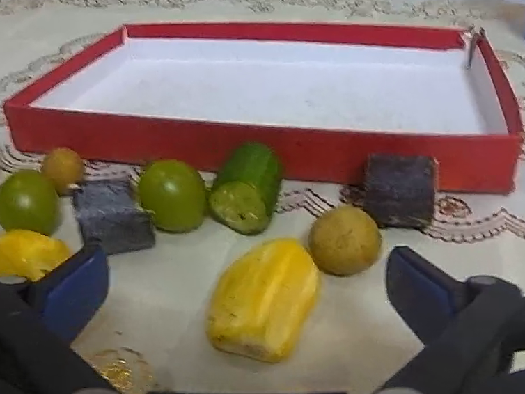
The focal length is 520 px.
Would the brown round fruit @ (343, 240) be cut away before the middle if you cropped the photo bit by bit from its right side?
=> yes
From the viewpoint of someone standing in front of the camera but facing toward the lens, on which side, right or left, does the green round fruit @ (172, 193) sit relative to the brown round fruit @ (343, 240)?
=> right
